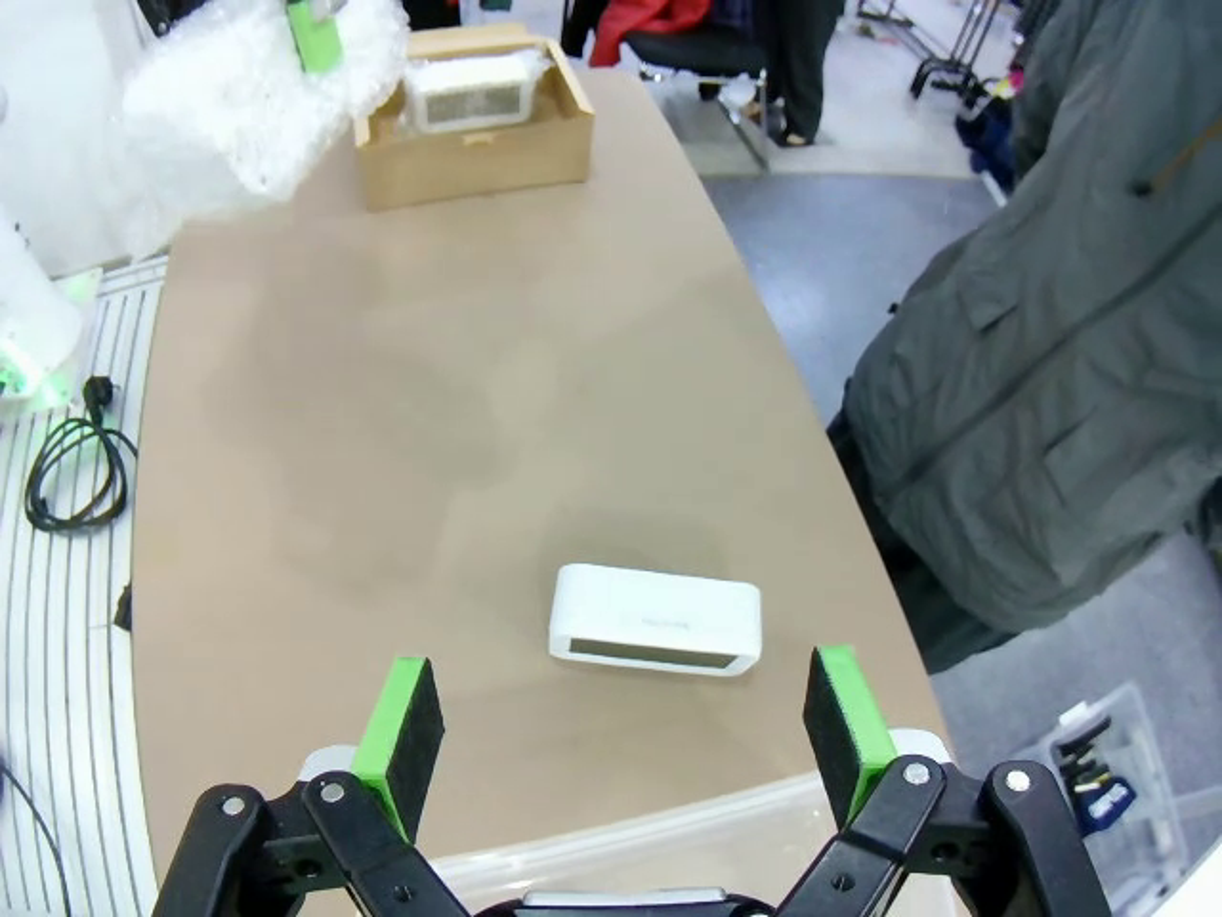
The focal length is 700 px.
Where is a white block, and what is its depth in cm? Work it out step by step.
Position in the image: (655, 619)
Endpoints: (552, 609), (761, 633)
Span in the image = √((761 − 552)² + (633 − 609)²) = 210 px
Actual span ≈ 13.3 cm
Distance = focal length × actual span ÷ span in the image = 700 × 13.3 ÷ 210 = 44.3 cm
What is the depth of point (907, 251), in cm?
211.8
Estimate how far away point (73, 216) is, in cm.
141.5
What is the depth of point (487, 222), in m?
0.679
